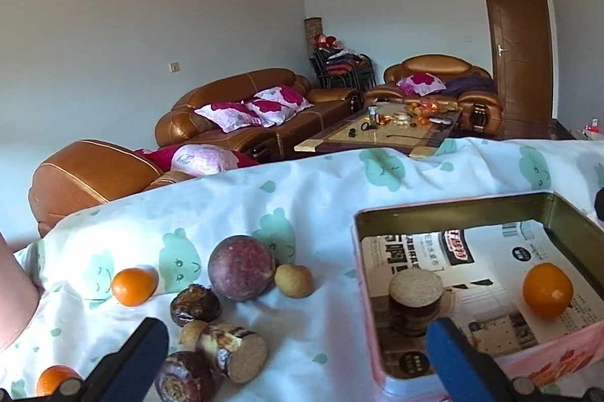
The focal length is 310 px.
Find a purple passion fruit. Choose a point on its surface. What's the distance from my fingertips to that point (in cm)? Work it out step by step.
Where the fingertips would meet: pixel (295, 312), depth ≈ 13.1 cm
Purple passion fruit: pixel (241, 268), depth ≈ 22.1 cm
Ahead = object depth - fingertip depth = 22.1 - 13.1 = 9.0 cm
Right of the fingertips ≈ -3.8 cm
Down from the fingertips ≈ -0.8 cm
Total distance = sqrt(ahead^2 + right^2 + down^2) = sqrt(9.0^2 + (-3.8)^2 + (-0.8)^2) = 9.8 cm
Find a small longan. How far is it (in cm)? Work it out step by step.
Location: (293, 279)
Opposite edges: (274, 281), (313, 281)
Span in the image = 313 - 274 = 39 px
Physical span ≈ 2.9 cm
Depth = focal length * physical span / span in the image = 310 * 2.9 / 39 = 23.1 cm
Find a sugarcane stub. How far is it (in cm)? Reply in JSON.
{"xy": [415, 302], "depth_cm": 16.9}
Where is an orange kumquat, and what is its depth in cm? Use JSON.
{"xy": [548, 289], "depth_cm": 15.0}
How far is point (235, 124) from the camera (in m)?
2.222
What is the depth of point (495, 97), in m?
2.574
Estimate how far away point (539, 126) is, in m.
3.026
